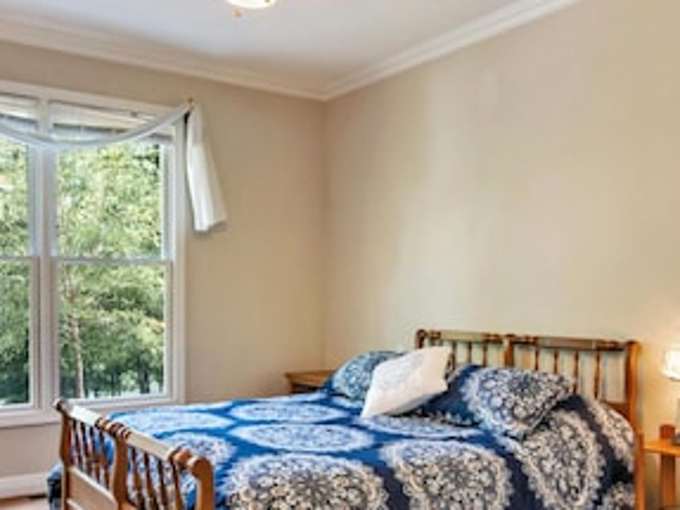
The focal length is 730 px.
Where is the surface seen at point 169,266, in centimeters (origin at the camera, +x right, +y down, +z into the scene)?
(-115, 9, 488)

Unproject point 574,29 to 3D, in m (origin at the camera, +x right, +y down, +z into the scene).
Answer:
(1.19, -1.14, 3.93)

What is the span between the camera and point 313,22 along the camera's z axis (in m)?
4.33

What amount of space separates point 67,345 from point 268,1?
2.75 m

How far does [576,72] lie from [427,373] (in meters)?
1.73

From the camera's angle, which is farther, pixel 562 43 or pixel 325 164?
pixel 325 164

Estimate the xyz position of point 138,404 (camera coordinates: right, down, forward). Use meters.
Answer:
(-1.33, 0.99, 4.68)

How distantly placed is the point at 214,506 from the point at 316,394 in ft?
6.94

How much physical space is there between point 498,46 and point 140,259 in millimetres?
2559

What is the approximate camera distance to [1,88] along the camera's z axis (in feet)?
14.1

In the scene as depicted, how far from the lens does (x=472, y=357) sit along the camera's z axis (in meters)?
4.33

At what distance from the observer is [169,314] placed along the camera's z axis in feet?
15.9

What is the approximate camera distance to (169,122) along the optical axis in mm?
4848

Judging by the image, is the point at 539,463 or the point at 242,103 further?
the point at 242,103

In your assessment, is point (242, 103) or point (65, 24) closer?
point (65, 24)

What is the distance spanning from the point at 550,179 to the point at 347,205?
179 cm

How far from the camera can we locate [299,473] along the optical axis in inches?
93.0

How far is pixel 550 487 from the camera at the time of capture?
9.70 ft

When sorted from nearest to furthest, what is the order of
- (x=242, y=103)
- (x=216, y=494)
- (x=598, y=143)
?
1. (x=216, y=494)
2. (x=598, y=143)
3. (x=242, y=103)

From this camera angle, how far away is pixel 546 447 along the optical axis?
3.05 m

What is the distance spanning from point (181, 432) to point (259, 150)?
2.72m

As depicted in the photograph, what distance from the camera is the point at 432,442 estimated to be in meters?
2.92

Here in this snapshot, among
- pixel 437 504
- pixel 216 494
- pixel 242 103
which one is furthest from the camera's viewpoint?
pixel 242 103
